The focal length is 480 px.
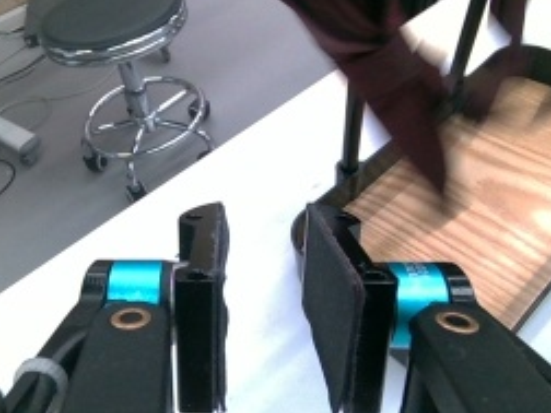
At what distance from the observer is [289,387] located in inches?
8.05

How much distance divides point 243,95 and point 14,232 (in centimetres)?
77.9

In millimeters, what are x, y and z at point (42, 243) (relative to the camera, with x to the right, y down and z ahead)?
(-590, 94, 1139)

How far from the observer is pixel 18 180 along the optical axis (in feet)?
4.264

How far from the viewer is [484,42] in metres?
0.359

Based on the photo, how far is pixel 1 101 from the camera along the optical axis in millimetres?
1589

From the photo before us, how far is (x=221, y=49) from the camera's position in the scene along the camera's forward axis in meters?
1.667

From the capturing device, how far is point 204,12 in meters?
1.867

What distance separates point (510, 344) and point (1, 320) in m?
0.271

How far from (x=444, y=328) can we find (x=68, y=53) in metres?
0.978

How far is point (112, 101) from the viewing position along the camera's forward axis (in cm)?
145.1

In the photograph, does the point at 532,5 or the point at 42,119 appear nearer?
the point at 532,5

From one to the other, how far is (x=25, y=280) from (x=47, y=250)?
3.117ft

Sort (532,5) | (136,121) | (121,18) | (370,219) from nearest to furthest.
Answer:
(370,219), (532,5), (121,18), (136,121)

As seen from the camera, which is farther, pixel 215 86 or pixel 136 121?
pixel 215 86

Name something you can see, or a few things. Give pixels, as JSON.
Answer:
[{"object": "cloth", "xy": [379, 36]}]

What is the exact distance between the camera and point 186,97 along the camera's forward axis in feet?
4.641

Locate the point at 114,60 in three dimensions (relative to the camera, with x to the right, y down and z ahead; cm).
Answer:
(-31.3, -28.5, 90.0)
